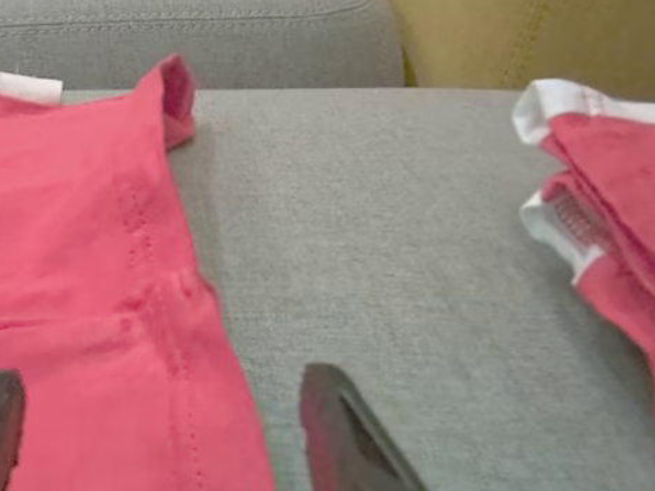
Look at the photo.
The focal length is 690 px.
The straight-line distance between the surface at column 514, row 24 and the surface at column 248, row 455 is 41.0 centimeters.
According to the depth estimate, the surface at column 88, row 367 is 14.3 centimeters from the camera.
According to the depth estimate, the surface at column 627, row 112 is 21.4 centimeters from the camera.
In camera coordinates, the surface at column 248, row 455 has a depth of 12.7 centimeters.
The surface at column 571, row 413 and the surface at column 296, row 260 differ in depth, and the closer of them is the surface at column 571, row 413.
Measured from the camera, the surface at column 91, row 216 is 18.0 centimeters away.
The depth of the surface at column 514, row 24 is 47.8 centimeters.
